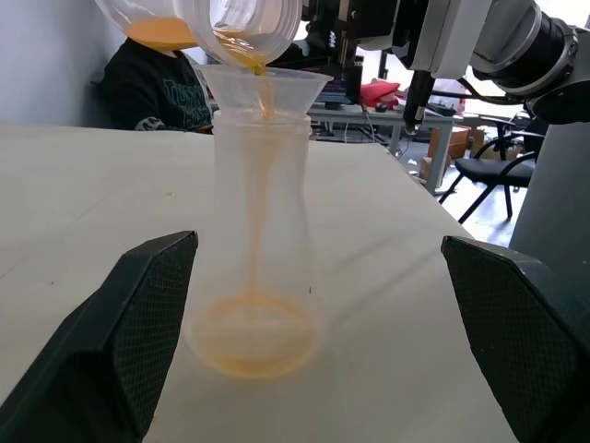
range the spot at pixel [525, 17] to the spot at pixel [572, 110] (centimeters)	10
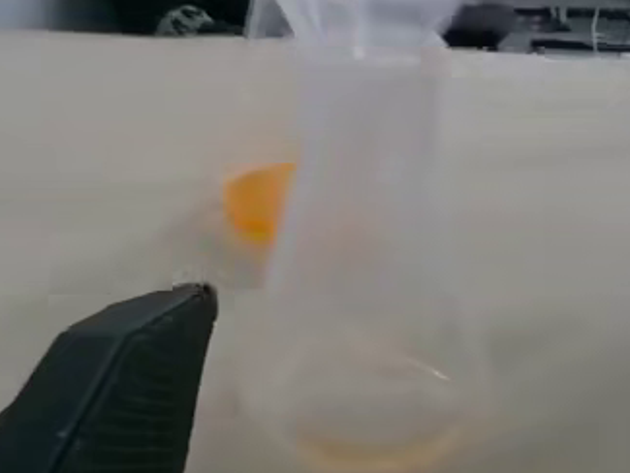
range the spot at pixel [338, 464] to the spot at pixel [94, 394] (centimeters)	19
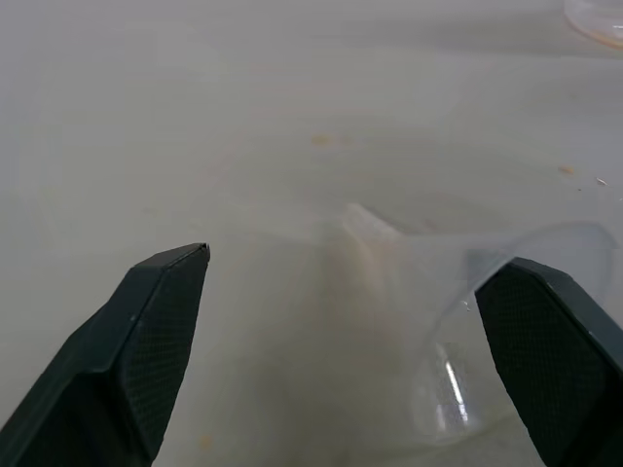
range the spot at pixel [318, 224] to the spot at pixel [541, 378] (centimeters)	10
